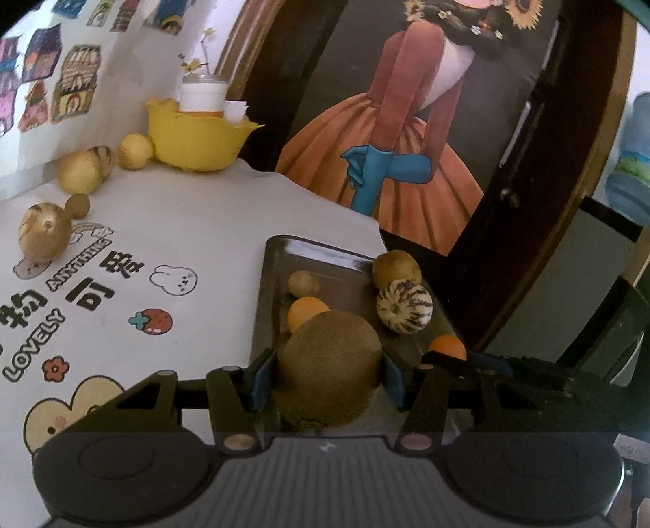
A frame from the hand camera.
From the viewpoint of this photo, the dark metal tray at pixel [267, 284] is 0.251 metres away.
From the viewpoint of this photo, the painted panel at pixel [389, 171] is 0.785 metres away.
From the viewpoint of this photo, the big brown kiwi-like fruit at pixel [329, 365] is 0.130 metres away.
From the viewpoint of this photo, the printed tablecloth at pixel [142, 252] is 0.232 metres away.
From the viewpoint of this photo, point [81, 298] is 0.160 metres away.
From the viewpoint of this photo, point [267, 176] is 0.561 metres away.
